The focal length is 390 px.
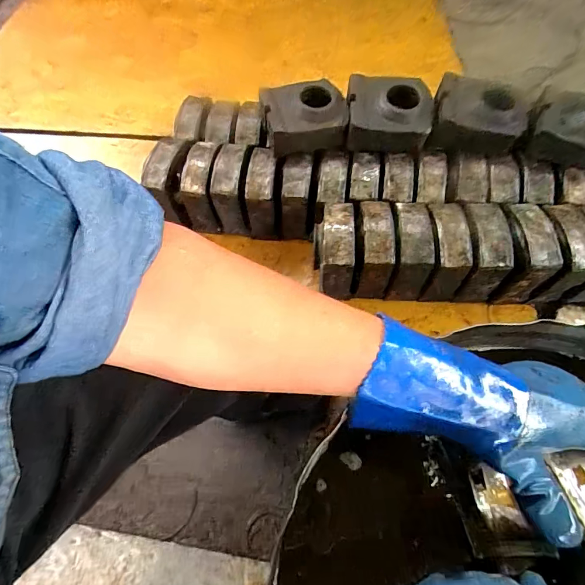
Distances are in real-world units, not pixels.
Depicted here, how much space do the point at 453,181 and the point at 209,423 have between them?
0.727m

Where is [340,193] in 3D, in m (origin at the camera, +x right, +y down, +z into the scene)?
(0.108, -0.221, 0.865)

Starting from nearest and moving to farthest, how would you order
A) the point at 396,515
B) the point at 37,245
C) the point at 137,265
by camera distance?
1. the point at 37,245
2. the point at 137,265
3. the point at 396,515

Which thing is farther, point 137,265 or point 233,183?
point 233,183

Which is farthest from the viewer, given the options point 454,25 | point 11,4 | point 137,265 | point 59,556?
point 11,4

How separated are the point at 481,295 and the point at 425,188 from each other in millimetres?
267

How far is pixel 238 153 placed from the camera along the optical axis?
3.001ft

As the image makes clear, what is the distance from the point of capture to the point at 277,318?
0.245 metres

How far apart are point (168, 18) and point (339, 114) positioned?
116.4 centimetres

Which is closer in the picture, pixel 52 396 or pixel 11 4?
pixel 52 396

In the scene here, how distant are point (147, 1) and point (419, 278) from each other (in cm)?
166.7

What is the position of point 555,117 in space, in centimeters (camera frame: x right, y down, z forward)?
(57.5, -38.3, 84.8)

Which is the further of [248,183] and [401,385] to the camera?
[248,183]

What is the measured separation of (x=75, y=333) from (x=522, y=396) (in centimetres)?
29.5

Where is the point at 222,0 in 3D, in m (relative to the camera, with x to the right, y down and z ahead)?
(-0.270, -1.119, 1.484)

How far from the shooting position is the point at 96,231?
0.190 meters

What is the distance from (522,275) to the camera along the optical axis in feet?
2.570

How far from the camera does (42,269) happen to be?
184 mm

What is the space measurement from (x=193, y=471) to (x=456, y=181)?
810mm

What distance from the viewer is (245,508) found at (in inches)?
27.83

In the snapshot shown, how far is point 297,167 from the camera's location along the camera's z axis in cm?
89.2

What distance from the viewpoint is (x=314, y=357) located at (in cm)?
25.7

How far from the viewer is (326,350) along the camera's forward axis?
0.839 ft
